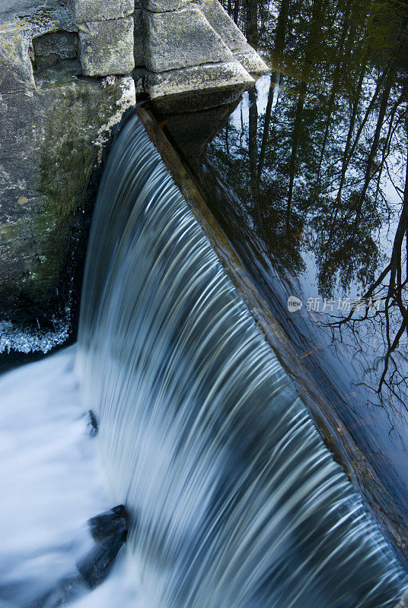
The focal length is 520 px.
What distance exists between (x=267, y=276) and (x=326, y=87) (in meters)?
2.13

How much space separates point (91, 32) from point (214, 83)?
33.7 inches

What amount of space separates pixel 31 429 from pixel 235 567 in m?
1.78

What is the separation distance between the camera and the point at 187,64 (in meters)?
3.16

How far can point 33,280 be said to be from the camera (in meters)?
3.25

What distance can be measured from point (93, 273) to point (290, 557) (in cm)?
221

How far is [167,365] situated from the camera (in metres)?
2.21

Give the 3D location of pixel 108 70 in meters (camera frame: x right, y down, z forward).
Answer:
(-0.53, -1.31, 2.88)

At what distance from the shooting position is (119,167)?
299 cm

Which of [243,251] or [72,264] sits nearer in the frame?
[243,251]

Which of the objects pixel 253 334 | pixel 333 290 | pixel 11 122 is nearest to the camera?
pixel 253 334

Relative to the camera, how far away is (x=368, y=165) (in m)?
2.98

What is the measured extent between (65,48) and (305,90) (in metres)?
1.75

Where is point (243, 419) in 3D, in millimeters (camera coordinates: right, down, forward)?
(131, 378, 1689)

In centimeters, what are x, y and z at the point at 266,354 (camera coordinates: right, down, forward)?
(21, 17, 170)

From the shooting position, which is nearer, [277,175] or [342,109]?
[277,175]

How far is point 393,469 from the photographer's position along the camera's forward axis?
160 centimetres

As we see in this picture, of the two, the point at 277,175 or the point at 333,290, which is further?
the point at 277,175

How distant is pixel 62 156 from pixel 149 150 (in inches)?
22.5

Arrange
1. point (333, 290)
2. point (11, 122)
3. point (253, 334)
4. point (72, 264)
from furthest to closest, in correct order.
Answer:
point (72, 264) > point (11, 122) > point (333, 290) > point (253, 334)

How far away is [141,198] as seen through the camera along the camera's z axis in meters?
2.65

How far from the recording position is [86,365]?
3244mm

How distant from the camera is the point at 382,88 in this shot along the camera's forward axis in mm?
3588
